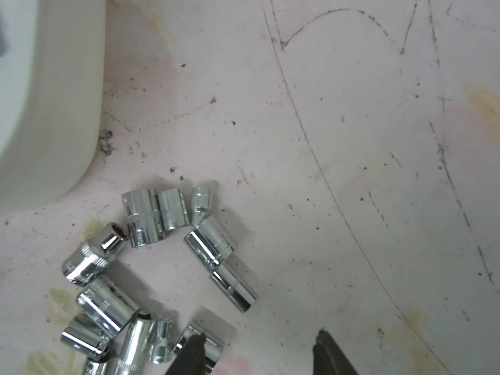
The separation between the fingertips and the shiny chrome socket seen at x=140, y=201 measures 3.3 in.
